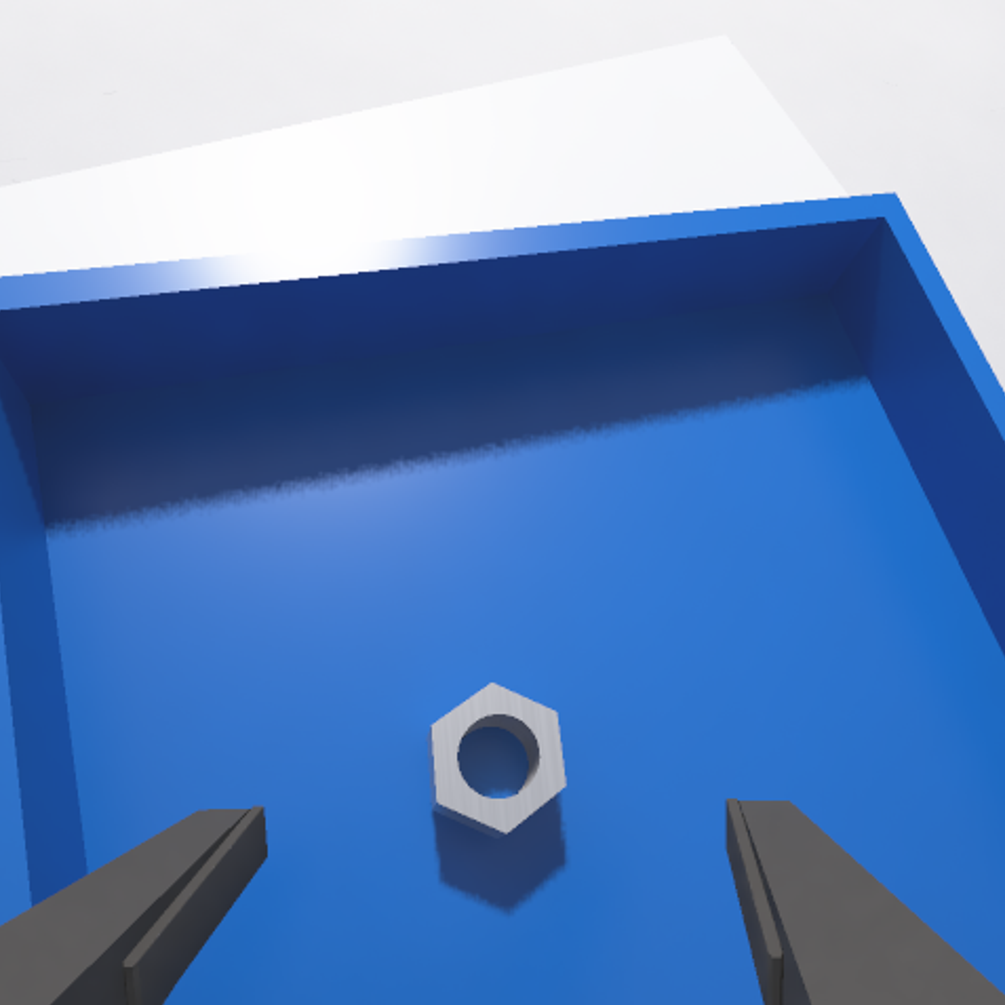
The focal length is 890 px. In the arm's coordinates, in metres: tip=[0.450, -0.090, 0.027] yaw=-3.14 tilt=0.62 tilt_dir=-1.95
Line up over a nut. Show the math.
Nut: pixel (515, 721)
Going straight down, the gripper lands at: (465, 846)
Offset right in the image: about 0.007 m
Offset up in the image: about 0.023 m
Image right, in the arm's axes = (cos(yaw), sin(yaw)) = (cos(-3.14), sin(-3.14)) = (-1.000, -0.002)
Image up, in the arm's axes = (-sin(yaw), cos(yaw)) = (0.002, -1.000)
Move = offset right * image right + offset up * image up = 0.007 * (-1.000, -0.002) + 0.023 * (0.002, -1.000) = (-0.007, -0.023) m
New position = tip + move = (0.450, -0.090) + (-0.007, -0.023) = (0.443, -0.113) m
Distance to move = sqrt((-0.007)^2 + (-0.023)^2) = 0.024 m
Lined up before the move (within 0.02 m)? 0.024 >= 0.02, so no
